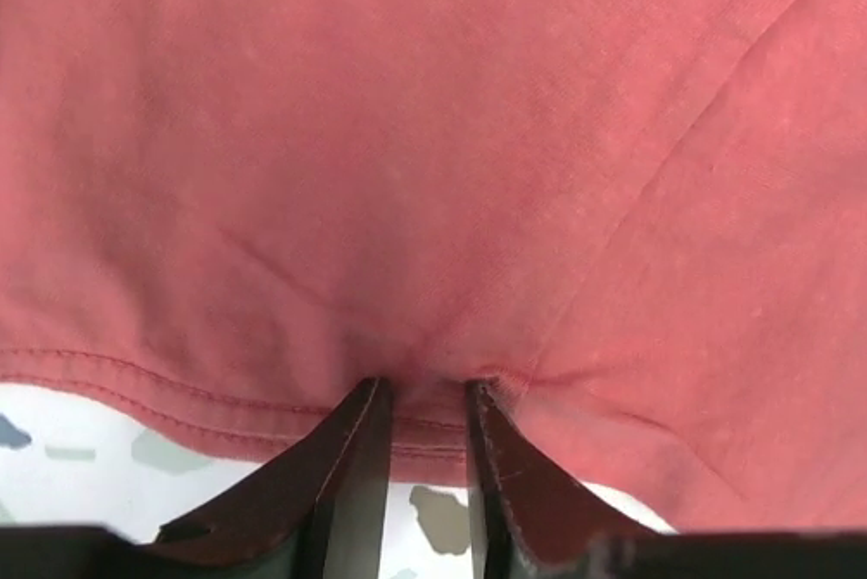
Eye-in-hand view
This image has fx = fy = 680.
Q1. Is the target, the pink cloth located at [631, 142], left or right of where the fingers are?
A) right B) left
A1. A) right

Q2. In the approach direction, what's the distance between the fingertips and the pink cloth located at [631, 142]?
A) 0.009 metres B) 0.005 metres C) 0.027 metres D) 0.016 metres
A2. C) 0.027 metres

